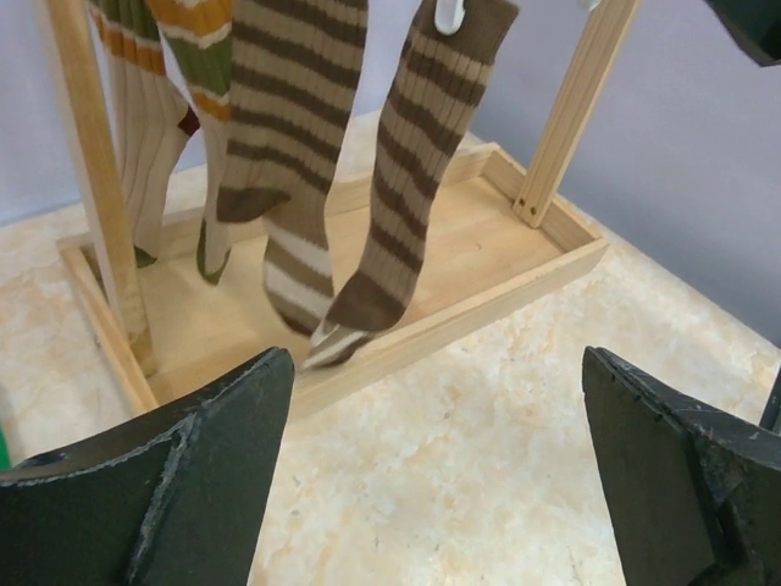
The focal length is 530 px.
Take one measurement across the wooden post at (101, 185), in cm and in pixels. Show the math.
True size ≈ 2.4 cm
Edge pixels: (81, 190), (120, 181)
Apparent size = √((120 − 81)² + (190 − 181)²) = 40 px
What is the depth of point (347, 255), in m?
0.615
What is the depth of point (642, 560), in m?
0.106
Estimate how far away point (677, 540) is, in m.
0.091
